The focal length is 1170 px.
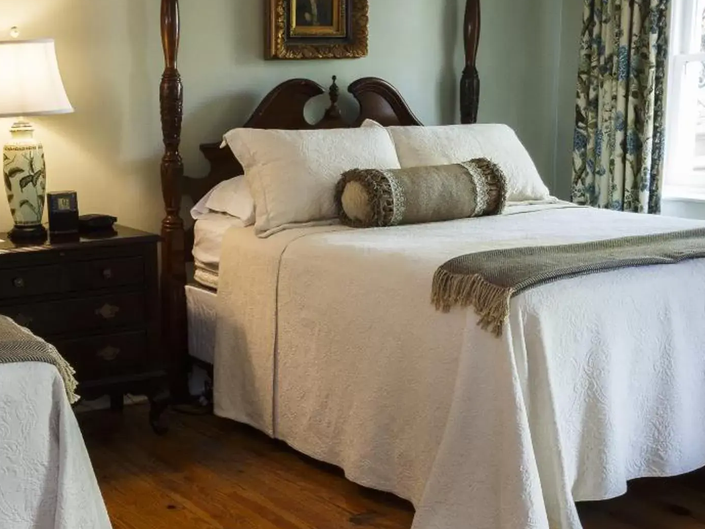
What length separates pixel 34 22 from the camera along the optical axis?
4.29 meters

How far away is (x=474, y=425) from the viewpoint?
3098 millimetres

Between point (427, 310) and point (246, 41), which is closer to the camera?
point (427, 310)

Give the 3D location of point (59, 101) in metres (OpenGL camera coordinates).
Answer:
(-1.01, 0.56, -4.03)

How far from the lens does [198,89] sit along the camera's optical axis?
15.3 feet

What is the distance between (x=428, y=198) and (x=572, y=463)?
124cm

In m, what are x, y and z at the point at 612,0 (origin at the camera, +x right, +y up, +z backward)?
(1.09, 1.11, -5.15)

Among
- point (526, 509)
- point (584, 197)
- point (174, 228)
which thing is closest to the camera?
point (526, 509)

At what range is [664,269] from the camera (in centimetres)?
341

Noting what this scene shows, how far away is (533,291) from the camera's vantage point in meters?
3.10

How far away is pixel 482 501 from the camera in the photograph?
309 cm

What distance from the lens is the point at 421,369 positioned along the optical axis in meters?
3.34

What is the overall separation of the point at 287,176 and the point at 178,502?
4.03ft

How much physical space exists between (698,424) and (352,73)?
2.28 metres

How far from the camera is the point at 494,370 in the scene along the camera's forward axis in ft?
10.0

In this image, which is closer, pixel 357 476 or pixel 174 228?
pixel 357 476

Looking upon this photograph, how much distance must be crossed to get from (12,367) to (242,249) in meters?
1.85

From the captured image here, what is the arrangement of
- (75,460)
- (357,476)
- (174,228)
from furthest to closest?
1. (174,228)
2. (357,476)
3. (75,460)

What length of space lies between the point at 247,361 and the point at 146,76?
1.22 meters

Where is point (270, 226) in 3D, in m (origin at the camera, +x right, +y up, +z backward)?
(-0.29, 0.13, -4.10)

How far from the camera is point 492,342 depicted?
120 inches

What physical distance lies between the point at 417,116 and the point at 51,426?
3.22m

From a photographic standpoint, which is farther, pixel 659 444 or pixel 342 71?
pixel 342 71
